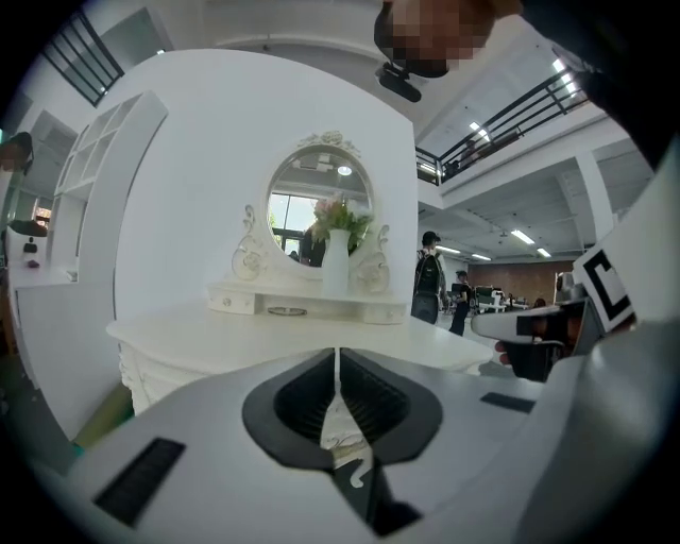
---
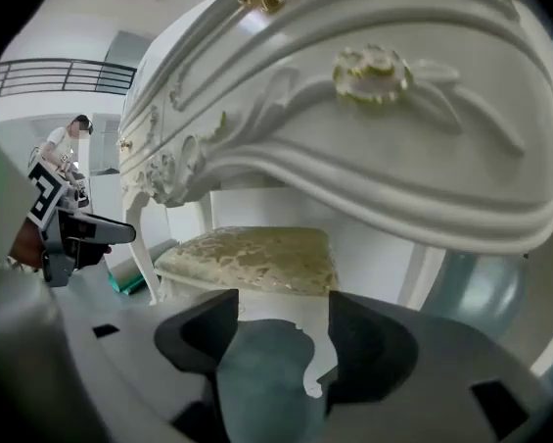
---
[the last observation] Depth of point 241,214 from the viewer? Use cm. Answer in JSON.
{"value_cm": 63.6}
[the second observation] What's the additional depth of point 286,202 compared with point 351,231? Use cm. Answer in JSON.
{"value_cm": 9.1}
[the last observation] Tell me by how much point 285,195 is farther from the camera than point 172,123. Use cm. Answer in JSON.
{"value_cm": 34.8}
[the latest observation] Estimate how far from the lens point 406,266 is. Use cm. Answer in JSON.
{"value_cm": 34.2}
